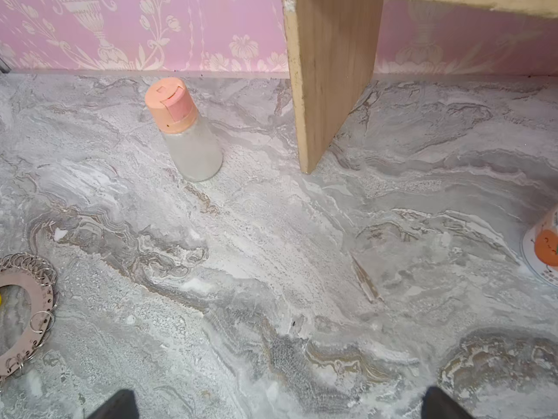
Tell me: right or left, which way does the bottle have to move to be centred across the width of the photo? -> right
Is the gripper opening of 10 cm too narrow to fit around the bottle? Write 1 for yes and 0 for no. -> 0
